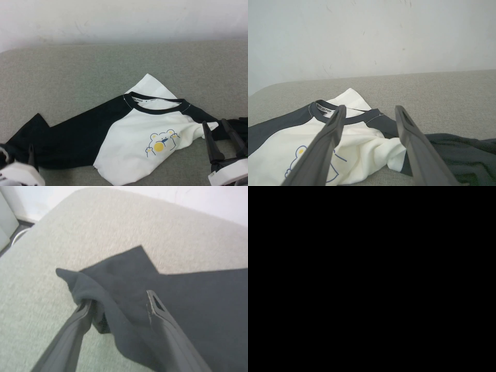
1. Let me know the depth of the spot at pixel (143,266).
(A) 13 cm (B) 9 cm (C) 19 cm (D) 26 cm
(C)
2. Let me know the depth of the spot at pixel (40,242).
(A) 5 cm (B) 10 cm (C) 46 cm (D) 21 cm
(D)
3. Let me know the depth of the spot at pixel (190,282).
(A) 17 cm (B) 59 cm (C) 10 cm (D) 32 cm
(A)
